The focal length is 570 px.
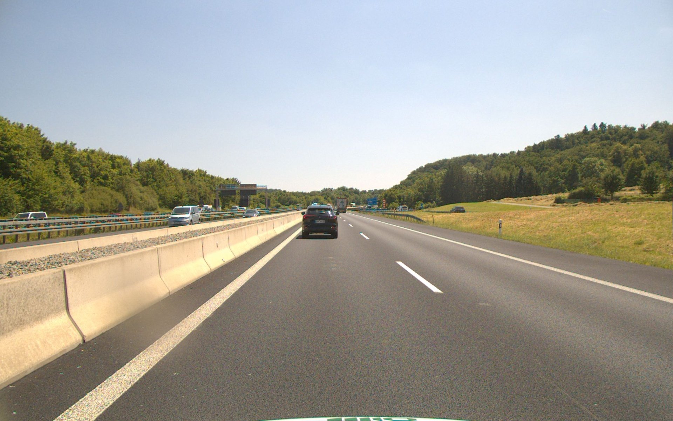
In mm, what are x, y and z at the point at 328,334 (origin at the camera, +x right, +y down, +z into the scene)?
(-163, 1471, 6888)

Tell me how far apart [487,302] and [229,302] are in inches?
165

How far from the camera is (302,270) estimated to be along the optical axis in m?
13.6

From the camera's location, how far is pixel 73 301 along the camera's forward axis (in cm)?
643

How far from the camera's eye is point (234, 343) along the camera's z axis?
635 cm

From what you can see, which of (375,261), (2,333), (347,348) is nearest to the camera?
(2,333)

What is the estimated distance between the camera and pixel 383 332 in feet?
23.3

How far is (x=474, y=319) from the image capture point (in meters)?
7.84

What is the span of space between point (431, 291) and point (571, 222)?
86.4 ft

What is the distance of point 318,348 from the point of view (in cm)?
618

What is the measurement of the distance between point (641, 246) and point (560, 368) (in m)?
19.8

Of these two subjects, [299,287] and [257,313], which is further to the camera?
[299,287]

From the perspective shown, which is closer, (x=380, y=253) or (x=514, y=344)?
(x=514, y=344)

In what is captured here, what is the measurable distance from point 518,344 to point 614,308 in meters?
3.19

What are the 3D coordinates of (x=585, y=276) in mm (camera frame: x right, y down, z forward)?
(5554, 1507, 12917)

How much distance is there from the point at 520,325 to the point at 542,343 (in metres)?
0.99

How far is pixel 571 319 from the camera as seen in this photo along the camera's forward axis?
787 centimetres

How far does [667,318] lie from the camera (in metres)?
8.01

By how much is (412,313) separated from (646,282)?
21.0ft

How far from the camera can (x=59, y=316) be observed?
19.8 feet

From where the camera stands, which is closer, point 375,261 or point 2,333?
point 2,333

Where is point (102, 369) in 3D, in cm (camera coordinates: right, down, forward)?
(-223, 144, 528)

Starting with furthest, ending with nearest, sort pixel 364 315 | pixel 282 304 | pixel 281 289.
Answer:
pixel 281 289 → pixel 282 304 → pixel 364 315
